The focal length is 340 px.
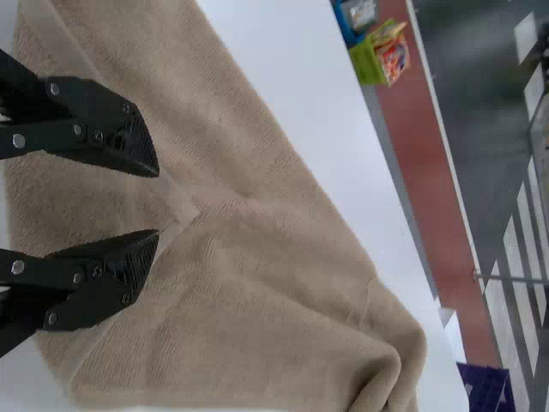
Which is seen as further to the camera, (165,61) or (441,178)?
(441,178)

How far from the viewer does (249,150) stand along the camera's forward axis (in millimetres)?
271

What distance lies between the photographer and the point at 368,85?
1.98 meters

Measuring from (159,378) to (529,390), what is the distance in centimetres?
577.9

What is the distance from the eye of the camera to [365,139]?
41.5cm

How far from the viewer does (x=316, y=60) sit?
359 mm

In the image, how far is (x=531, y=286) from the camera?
15.604ft

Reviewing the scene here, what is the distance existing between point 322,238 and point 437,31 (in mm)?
3239

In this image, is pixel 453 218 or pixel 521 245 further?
pixel 521 245

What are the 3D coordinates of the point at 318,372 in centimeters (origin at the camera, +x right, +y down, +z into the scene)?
(4.3, 16.3, 32.2)

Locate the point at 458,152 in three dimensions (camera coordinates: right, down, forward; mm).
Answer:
(1652, -451, 2996)

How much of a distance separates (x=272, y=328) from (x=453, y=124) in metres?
3.21

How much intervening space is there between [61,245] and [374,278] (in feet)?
0.98

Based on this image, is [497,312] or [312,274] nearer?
[312,274]

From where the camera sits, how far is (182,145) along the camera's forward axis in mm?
239

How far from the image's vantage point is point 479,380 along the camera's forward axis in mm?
1777

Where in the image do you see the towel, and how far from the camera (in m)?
(256, 257), 0.271 m

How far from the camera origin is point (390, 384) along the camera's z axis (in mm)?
351
